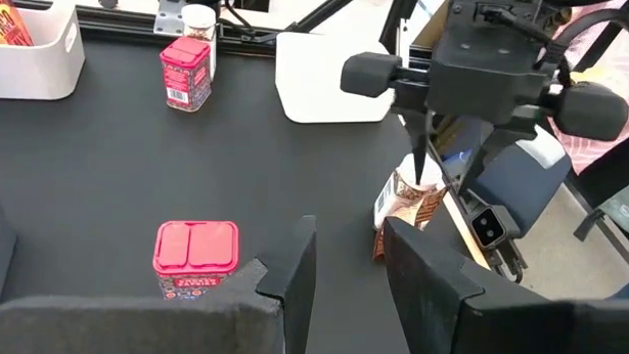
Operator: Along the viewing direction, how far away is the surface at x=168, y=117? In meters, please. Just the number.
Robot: 0.480
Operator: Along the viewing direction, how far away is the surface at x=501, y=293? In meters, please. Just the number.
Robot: 0.058
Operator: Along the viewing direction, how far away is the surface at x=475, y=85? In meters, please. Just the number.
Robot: 0.191
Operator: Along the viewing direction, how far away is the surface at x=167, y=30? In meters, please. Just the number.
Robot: 0.583
